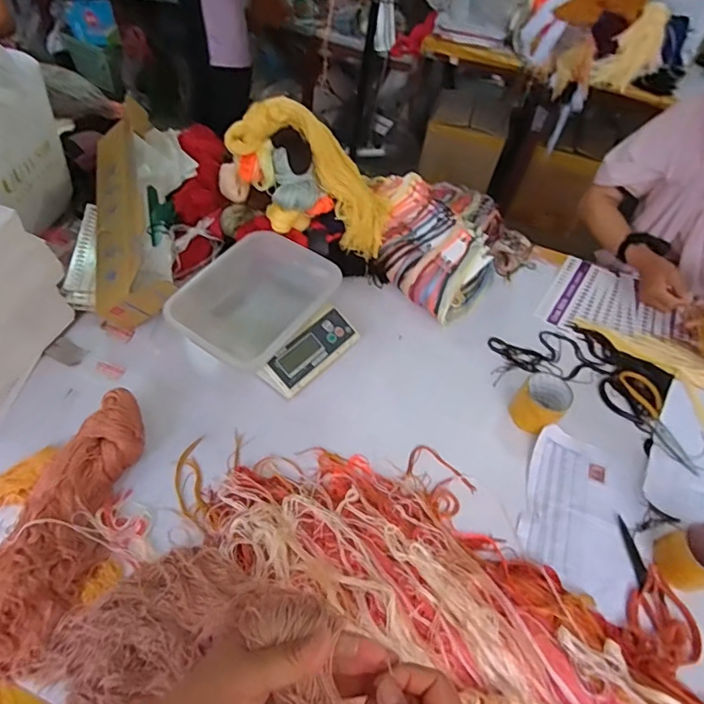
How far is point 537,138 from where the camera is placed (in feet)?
7.02

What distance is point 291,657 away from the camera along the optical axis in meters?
0.31

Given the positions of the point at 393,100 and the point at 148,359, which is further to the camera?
the point at 393,100

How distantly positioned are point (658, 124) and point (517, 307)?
49.3 cm

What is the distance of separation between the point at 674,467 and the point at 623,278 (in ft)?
1.60

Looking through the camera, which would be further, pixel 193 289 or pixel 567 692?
pixel 193 289

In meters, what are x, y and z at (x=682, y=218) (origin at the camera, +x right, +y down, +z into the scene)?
(0.714, -0.286, 1.155)

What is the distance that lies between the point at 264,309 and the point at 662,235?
36.02 inches

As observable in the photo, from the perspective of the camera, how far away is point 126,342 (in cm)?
91.7

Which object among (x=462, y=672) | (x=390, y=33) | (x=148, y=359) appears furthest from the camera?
(x=390, y=33)

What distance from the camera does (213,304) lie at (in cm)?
89.0

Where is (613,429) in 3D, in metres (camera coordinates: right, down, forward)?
(0.475, 0.144, 0.945)

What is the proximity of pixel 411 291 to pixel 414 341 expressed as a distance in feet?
0.36

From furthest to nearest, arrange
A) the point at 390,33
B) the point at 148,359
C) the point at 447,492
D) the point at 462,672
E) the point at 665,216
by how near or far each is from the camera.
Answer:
the point at 390,33, the point at 665,216, the point at 148,359, the point at 447,492, the point at 462,672

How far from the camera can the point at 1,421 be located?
0.78 meters

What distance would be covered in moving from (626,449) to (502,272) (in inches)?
17.95

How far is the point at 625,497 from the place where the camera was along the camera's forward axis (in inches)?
33.85

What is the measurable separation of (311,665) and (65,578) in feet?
1.58

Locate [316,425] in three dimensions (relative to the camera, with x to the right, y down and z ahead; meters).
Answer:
(-0.066, 0.133, 0.891)

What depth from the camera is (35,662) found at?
0.59 metres

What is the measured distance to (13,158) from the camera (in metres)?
0.88

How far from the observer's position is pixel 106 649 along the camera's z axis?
0.58 m

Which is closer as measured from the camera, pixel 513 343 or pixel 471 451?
pixel 471 451
